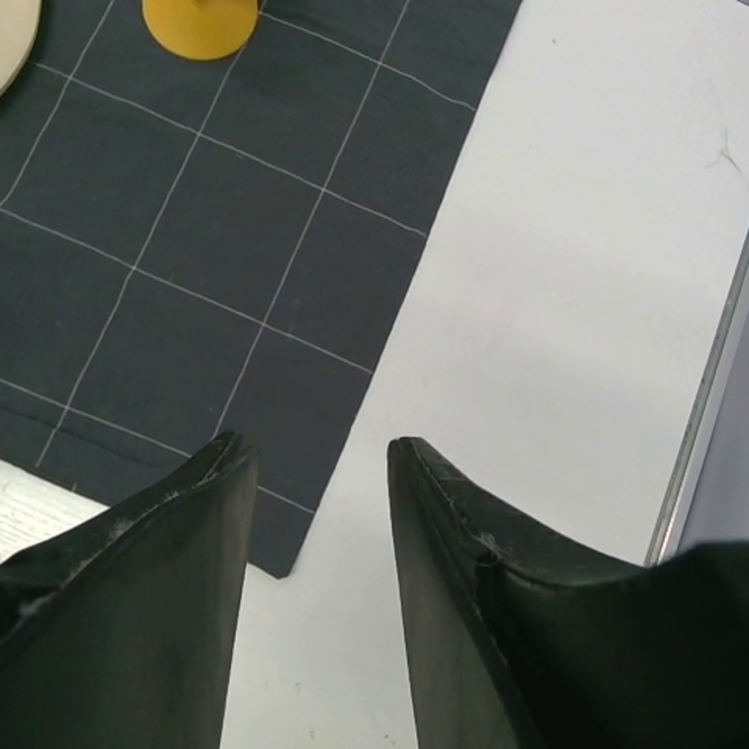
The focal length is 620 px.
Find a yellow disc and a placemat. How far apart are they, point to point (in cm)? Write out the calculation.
Yellow disc: at (198, 30), depth ~ 39.8 cm
Placemat: at (164, 253), depth ~ 38.2 cm
Difference in the image plane ~ 15.1 cm
Depth difference = 39.8 - 38.2 = 1.6 cm
Distance = sqrt(difference in the image plane**2 + depth difference**2) = sqrt(15.1**2 + 1.6**2) = 15.2 cm
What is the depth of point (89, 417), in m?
0.366
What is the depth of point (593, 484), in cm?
39.9
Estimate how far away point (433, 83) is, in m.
0.415
